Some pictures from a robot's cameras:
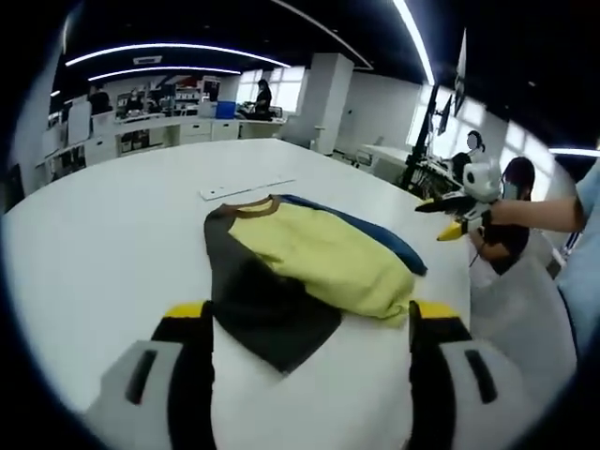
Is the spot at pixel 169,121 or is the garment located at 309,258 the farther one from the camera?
spot at pixel 169,121
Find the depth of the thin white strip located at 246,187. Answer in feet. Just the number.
1.6
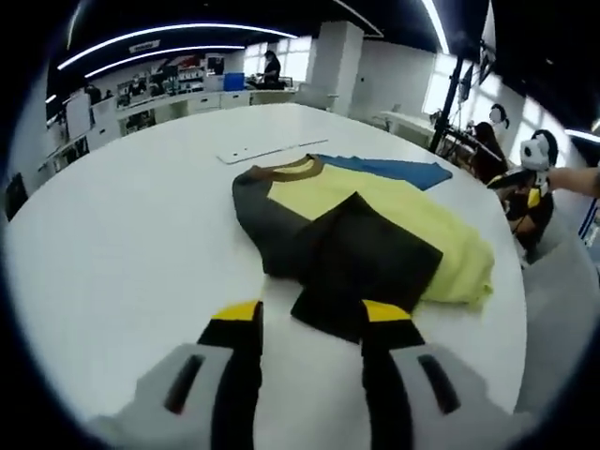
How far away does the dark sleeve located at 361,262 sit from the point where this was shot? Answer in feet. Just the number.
0.5
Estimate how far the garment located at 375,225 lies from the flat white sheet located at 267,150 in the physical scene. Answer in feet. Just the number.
1.0
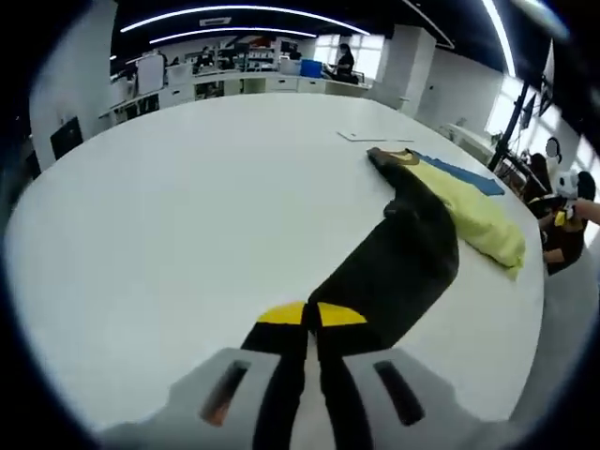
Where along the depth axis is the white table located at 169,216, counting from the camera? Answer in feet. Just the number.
0.6
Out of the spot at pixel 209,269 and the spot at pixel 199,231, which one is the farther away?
spot at pixel 199,231
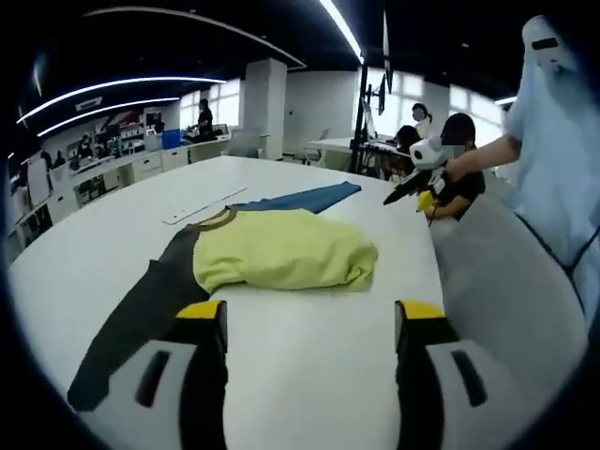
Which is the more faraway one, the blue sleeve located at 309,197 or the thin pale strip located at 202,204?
blue sleeve
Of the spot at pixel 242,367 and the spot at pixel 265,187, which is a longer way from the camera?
spot at pixel 265,187
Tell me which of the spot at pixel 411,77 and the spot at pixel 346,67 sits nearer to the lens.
spot at pixel 411,77
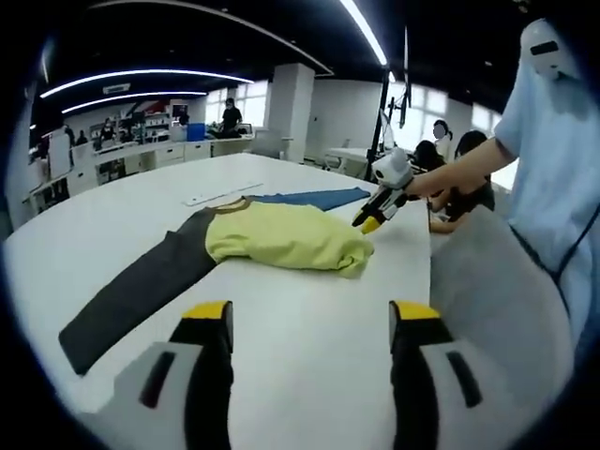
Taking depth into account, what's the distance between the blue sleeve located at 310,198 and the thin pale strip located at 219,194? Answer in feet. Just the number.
0.9
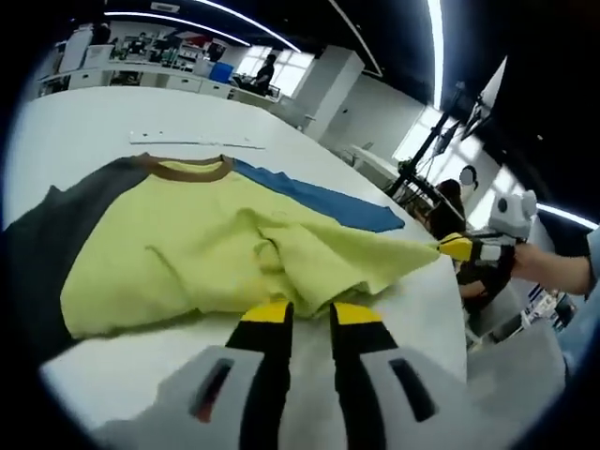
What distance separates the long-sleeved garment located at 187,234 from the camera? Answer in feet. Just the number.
0.4
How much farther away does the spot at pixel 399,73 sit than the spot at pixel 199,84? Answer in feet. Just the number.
5.8
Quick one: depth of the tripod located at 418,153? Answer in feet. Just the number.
2.7
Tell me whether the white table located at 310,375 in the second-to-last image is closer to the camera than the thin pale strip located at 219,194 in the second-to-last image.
yes
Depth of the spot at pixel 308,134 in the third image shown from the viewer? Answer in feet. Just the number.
1.3
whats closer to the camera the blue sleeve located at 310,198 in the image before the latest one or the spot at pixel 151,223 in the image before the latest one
spot at pixel 151,223 in the image before the latest one
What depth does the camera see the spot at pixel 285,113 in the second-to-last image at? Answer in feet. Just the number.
13.3
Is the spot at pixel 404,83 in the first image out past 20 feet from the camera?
no
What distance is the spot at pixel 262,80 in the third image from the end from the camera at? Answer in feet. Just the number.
11.7
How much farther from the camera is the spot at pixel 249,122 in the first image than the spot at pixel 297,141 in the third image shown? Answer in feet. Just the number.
6.5
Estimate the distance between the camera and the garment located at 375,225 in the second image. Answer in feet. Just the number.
0.5
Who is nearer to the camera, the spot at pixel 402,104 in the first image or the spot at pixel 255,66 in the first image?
spot at pixel 402,104 in the first image
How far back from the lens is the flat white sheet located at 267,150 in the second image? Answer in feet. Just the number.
1.3
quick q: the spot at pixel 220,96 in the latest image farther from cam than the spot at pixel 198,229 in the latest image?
yes
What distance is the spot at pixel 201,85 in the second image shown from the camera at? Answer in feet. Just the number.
14.4
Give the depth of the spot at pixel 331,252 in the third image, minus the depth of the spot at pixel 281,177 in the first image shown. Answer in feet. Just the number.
-1.4
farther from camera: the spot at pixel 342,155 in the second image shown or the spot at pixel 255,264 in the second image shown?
spot at pixel 342,155 in the second image shown
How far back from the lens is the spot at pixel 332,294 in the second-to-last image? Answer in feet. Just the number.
0.9
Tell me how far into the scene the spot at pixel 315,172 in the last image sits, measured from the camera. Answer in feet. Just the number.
1.5
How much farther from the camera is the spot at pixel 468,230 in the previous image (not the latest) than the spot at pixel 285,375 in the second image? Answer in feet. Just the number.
0.7
